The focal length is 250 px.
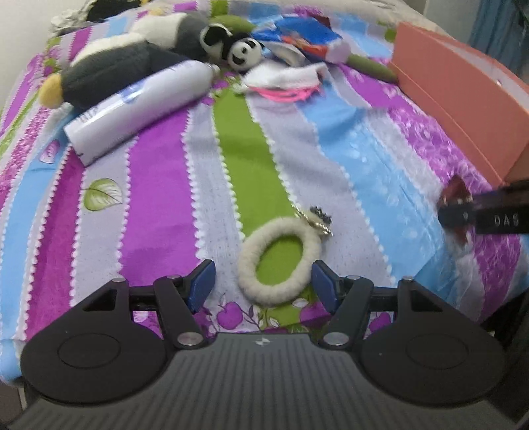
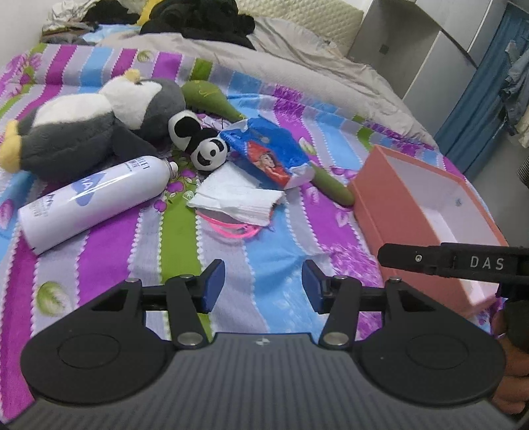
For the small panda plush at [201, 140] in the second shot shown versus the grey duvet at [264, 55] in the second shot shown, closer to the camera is the small panda plush.
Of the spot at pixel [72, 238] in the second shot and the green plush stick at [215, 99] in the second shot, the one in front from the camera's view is the spot at pixel [72, 238] in the second shot.
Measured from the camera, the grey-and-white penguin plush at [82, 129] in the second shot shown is 24cm away.
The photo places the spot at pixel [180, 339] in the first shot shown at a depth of 6cm.
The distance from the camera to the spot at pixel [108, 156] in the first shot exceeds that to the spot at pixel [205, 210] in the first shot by 4cm.
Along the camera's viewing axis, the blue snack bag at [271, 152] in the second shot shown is 39cm out.
